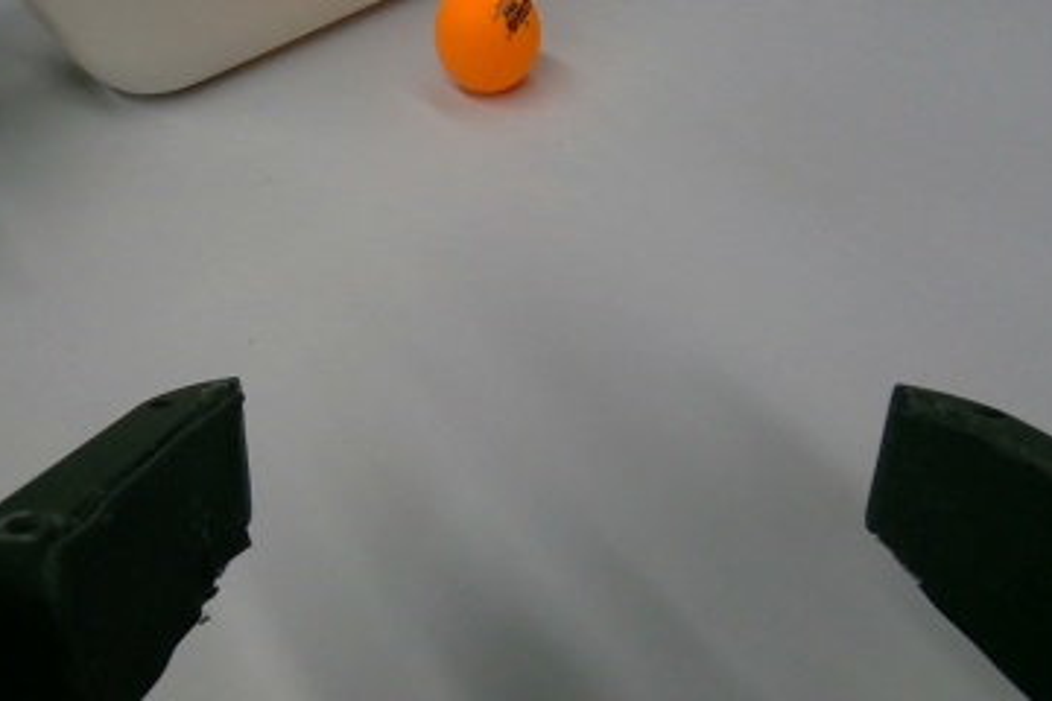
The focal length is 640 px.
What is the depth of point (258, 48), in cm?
26.7
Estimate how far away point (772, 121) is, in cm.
22.7
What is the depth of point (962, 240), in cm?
18.7
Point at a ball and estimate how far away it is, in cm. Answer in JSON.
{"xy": [489, 42], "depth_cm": 22.6}
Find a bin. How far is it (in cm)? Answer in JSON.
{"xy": [182, 36], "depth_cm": 24.6}
